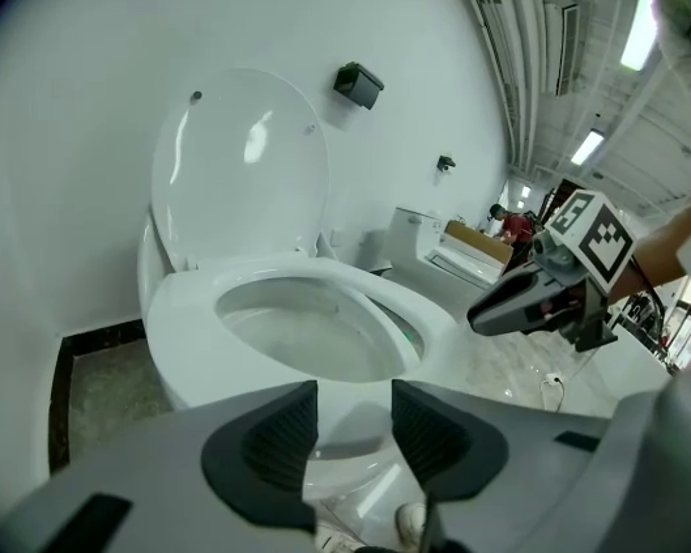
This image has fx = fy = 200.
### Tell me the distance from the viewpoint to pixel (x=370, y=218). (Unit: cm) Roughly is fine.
Roughly 117 centimetres.

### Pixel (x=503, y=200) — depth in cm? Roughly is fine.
Somewhere near 439 centimetres.

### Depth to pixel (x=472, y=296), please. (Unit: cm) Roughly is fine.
It's about 85 centimetres away.

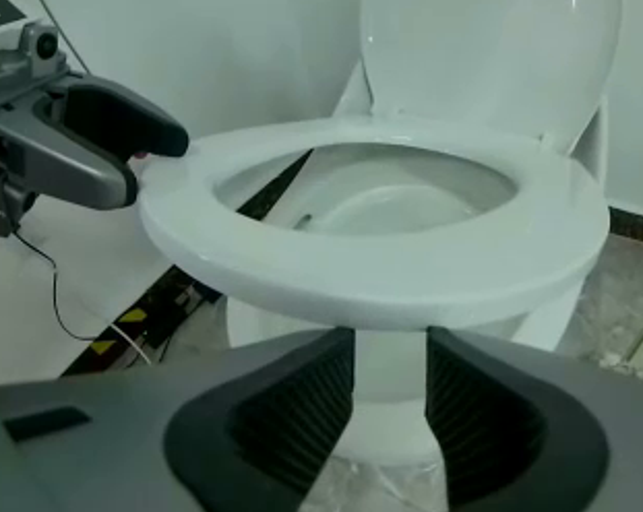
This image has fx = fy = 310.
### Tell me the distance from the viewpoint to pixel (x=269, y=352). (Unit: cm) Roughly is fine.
Roughly 10 centimetres.

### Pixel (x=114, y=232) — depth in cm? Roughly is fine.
Somewhere near 68 centimetres.

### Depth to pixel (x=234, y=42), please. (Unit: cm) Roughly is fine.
It's about 73 centimetres away.

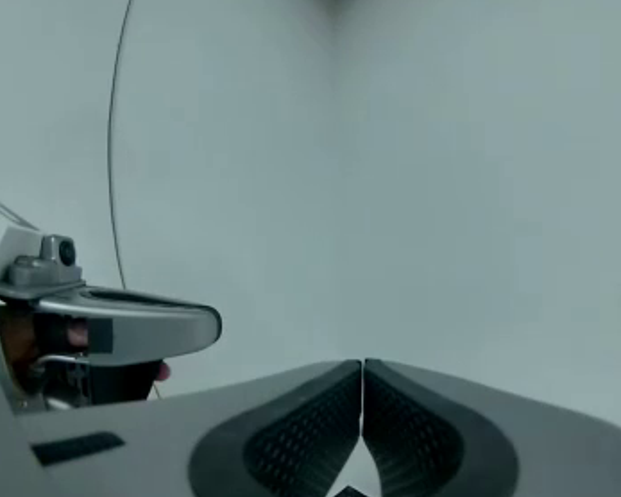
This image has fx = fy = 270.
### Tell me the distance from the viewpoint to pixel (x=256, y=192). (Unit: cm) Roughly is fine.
Roughly 87 centimetres.

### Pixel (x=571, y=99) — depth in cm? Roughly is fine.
Somewhere near 42 centimetres.

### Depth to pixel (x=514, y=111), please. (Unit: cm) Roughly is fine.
It's about 54 centimetres away.

